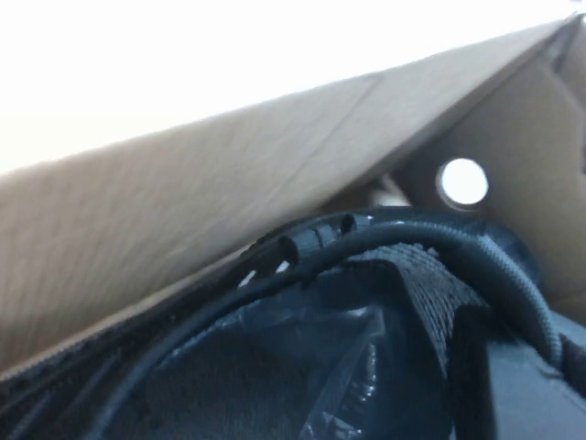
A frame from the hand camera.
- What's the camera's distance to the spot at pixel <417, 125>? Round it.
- roughly 23 cm
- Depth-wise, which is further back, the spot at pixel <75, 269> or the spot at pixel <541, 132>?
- the spot at pixel <541, 132>
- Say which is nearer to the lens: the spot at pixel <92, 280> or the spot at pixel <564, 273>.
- the spot at pixel <92, 280>
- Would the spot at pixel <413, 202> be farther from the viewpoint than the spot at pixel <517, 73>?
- yes
